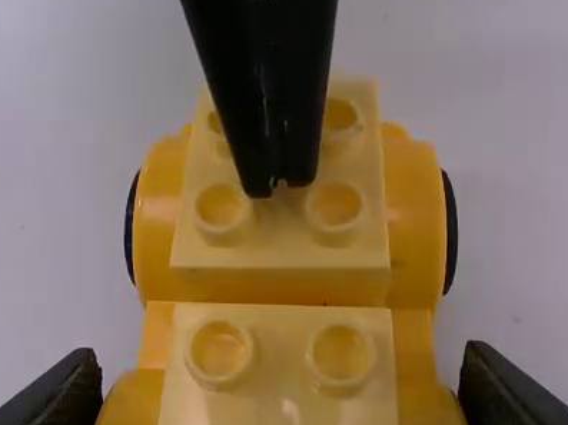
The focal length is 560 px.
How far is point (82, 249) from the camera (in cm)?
12.9
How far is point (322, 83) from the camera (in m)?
0.07
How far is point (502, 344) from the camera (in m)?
0.11
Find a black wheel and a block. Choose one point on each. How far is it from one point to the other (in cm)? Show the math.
Black wheel: pixel (445, 181), depth ≈ 10.3 cm
Block: pixel (278, 417), depth ≈ 7.0 cm
Difference across the image ≈ 4.2 cm
Depth difference = 10.3 − 7.0 = 3.3 cm
Straight-line distance = √(difference across the image² + depth difference²) = √(4.2² + 3.3²) = 5.3 cm
